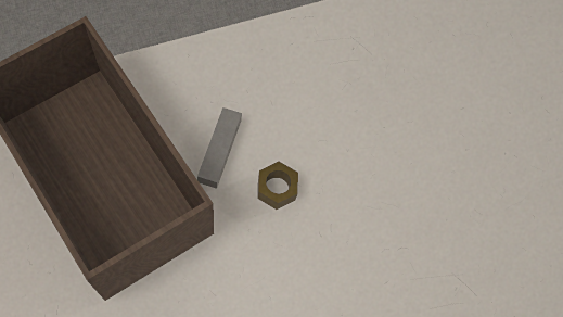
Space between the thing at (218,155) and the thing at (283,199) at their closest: 1.4 inches
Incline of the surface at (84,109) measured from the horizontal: 0 deg
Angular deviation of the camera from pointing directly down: 24 deg
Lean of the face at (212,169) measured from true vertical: 90 deg
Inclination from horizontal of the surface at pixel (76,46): 90 deg
